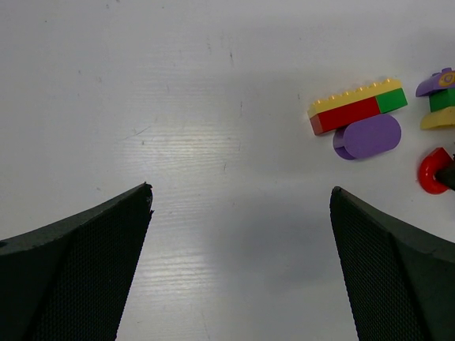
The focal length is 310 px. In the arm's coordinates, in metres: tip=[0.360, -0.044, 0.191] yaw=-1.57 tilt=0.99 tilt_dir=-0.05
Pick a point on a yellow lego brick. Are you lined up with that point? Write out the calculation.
Yellow lego brick: pixel (336, 100)
Going straight down, the gripper lands at: (234, 188)
Offset right in the image ≈ 0.102 m
Offset up in the image ≈ 0.091 m
Image right, in the arm's axes = (cos(yaw), sin(yaw)) = (cos(-1.57), sin(-1.57)) = (0.001, -1.000)
Image up, in the arm's axes = (-sin(yaw), cos(yaw)) = (1.000, 0.001)
Move = offset right · image right + offset up · image up = 0.102 · (0.001, -1.000) + 0.091 · (1.000, 0.001) = (0.091, -0.102) m
New position = tip + move = (0.360, -0.044) + (0.091, -0.102) = (0.451, -0.146) m
Distance to move = √(0.091² + (-0.102)²) = 0.137 m
Lined up (within 0.02 m)? 0.137 ≥ 0.02, so no
